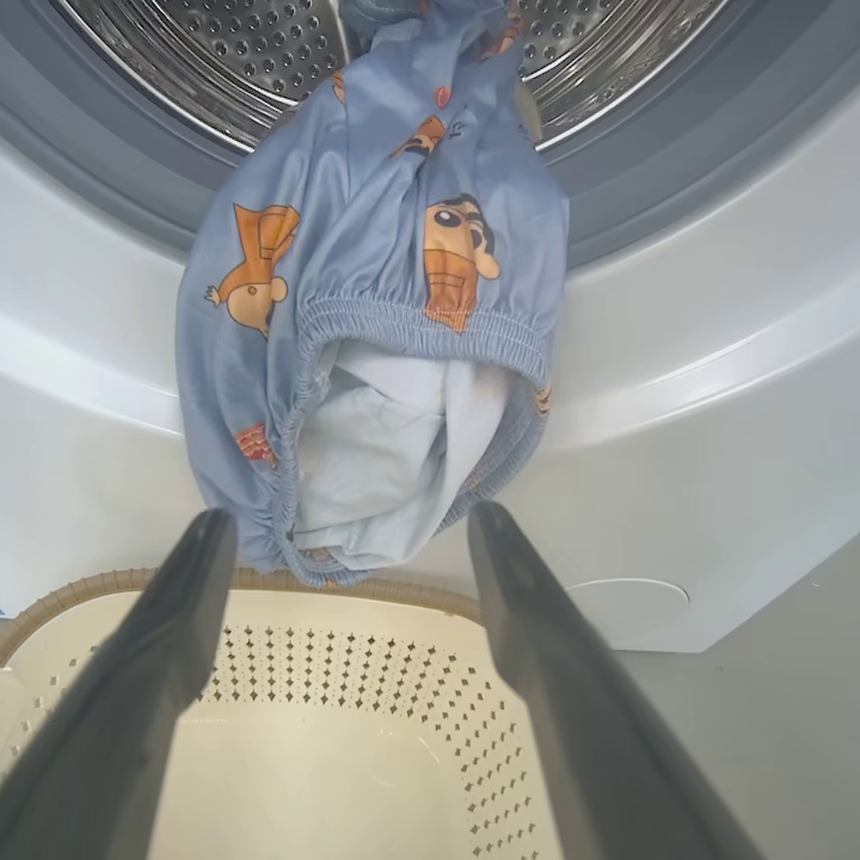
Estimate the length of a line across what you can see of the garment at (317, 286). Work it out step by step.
Real span ≈ 12.3 cm
Endpoints: (184, 278), (559, 302)
Span in the image = √((559 − 184)² + (302 − 278)²) = 376 px
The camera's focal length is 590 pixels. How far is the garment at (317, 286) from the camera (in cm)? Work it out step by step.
Depth = focal length × real span ÷ span in the image = 590 × 12.3 ÷ 376 = 19.3 cm
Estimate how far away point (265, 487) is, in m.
0.221
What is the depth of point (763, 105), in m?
0.169
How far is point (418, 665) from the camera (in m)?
0.347
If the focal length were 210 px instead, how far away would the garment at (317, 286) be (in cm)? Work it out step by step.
Depth = focal length × real span ÷ span in the image = 210 × 12.3 ÷ 376 = 6.9 cm
